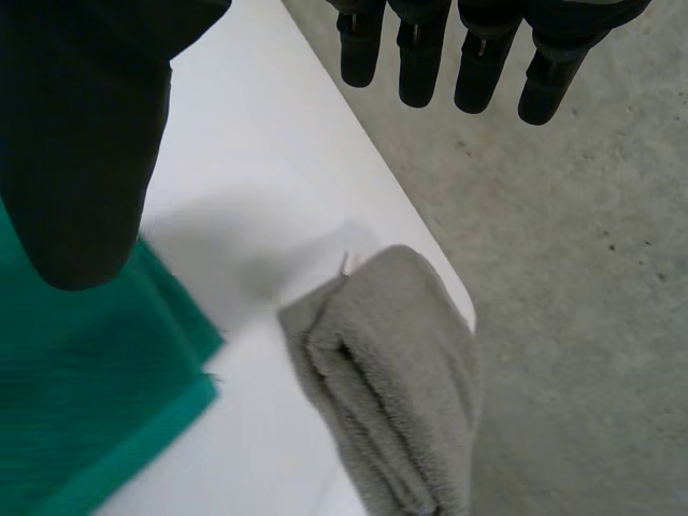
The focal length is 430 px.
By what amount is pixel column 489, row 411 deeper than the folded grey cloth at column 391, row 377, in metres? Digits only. 0.490
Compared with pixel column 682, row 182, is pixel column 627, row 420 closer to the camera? no
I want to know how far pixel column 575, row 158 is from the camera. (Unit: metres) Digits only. 0.553
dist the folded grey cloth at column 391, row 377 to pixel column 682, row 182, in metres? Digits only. 0.497
